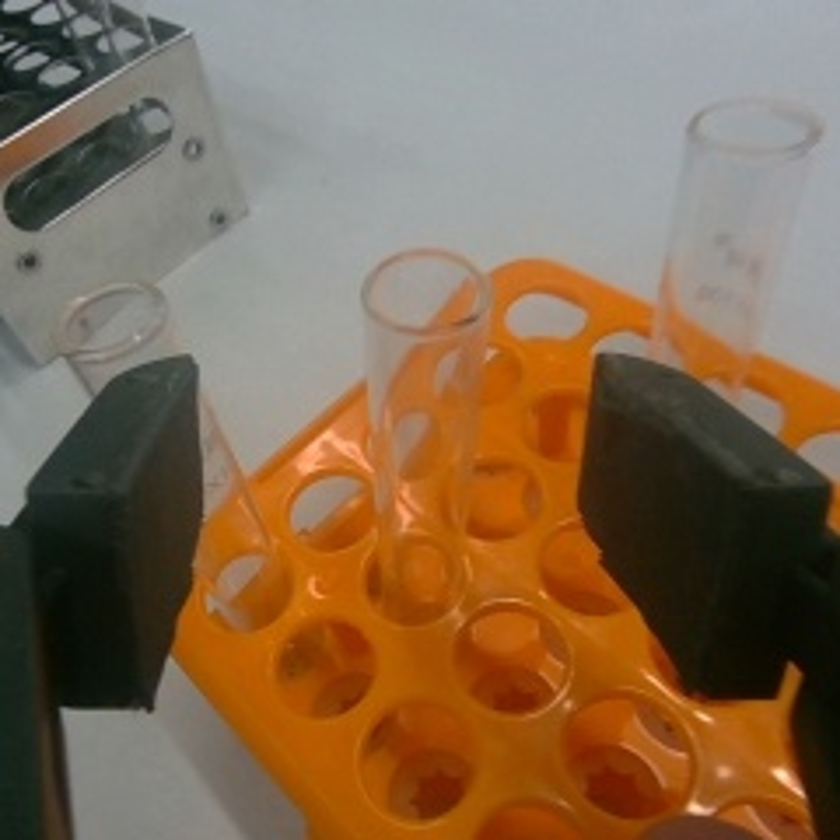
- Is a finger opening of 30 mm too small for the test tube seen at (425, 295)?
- No
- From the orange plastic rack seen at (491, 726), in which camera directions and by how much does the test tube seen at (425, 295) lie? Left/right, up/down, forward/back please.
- Left by 14 mm, then up by 64 mm, then back by 29 mm
